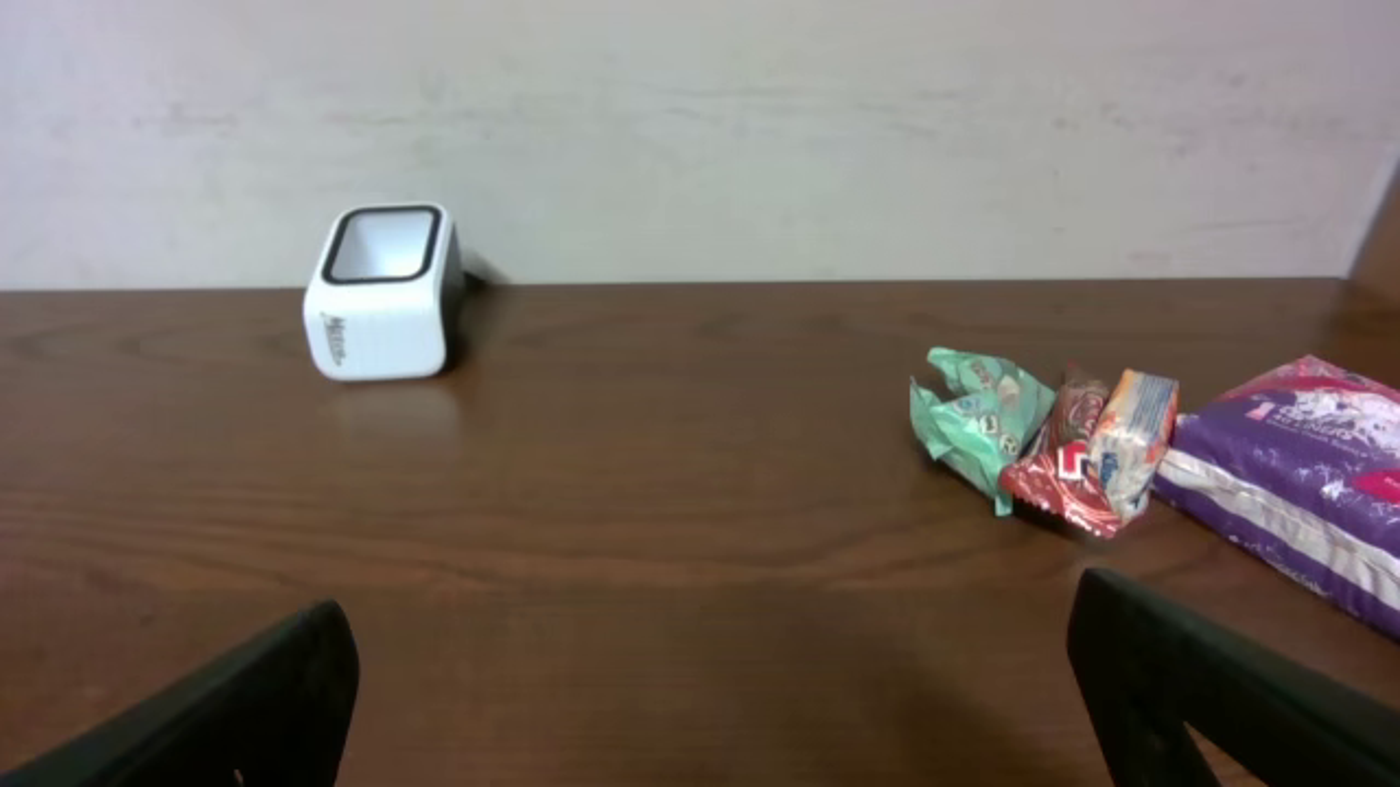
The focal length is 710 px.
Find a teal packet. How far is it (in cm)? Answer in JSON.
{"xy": [978, 416], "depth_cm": 36.1}
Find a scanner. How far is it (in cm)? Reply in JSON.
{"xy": [388, 289], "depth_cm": 45.0}
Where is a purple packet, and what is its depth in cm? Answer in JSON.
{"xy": [1302, 492], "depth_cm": 30.0}
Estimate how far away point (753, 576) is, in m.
0.32
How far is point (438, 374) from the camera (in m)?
0.48
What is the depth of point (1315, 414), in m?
0.33
